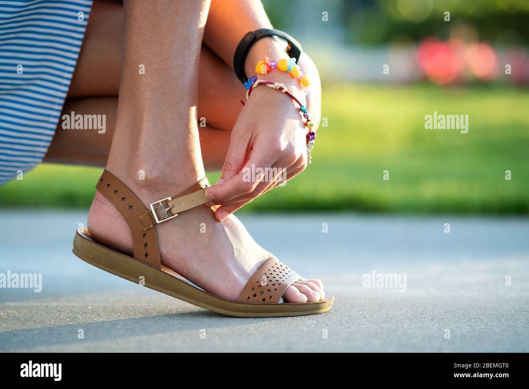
Ignore everything else; how wide is the brown leather sandal at (165, 278)? Measure in centimetres. Tell me briefly.
Answer: Somewhere near 10.6 centimeters.
how far between the black wristband at (252, 40) and the colorful beaded bracelet at (302, 109)
Measure in centimetres. Tell me briefly.
Answer: Approximately 10.4 centimeters.
Depth to the sandal sole at (182, 286), please. Measure in centimetres. Answer in a sentence.
Answer: It's about 85.2 centimeters away.
Please tell me how long the sandal sole at (182, 286) is. Measure in centimetres. Tell me briefly.
Answer: Roughly 23.3 centimeters at its longest.
bigger one? the brown leather sandal at (165, 278) vs the colorful beaded bracelet at (302, 109)
Tell me briefly.
Answer: The brown leather sandal, I'd say.
